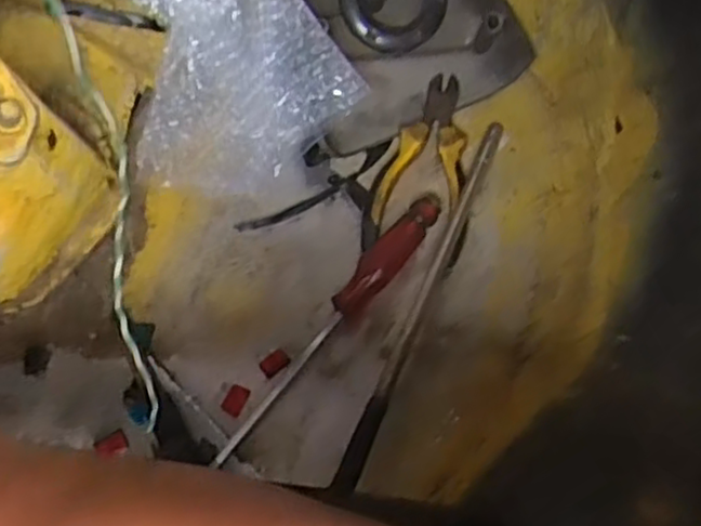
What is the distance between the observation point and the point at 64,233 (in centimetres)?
53.2

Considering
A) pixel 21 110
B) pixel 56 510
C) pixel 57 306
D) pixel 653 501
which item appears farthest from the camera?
pixel 57 306

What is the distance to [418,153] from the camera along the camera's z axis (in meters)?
0.559

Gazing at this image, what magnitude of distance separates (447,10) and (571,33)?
9.7 cm

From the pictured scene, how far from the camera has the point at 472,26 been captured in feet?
1.928

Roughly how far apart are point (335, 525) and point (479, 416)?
251mm

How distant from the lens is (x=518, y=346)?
49.0cm

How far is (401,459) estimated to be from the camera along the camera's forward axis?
1.574 feet

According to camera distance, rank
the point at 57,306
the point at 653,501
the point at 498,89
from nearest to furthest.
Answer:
the point at 653,501 < the point at 57,306 < the point at 498,89

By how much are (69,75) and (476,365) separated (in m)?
0.362

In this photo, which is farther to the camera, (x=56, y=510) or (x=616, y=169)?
(x=616, y=169)

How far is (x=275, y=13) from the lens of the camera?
0.534 m

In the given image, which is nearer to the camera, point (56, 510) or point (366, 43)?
point (56, 510)

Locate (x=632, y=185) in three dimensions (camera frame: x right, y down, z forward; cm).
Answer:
(17.3, -4.8, 47.5)

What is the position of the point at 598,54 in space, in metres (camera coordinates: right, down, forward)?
(0.173, -0.145, 0.537)

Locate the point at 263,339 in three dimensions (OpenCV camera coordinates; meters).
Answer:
(-0.058, 0.051, 0.522)

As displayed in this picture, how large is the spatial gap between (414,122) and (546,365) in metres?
0.212

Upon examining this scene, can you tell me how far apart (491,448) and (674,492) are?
124 mm

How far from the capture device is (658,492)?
1.124 ft

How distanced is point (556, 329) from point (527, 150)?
15.3 cm

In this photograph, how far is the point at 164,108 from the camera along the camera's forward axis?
51.0 centimetres

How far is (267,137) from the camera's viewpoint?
52.2 cm

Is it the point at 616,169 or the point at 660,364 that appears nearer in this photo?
the point at 660,364
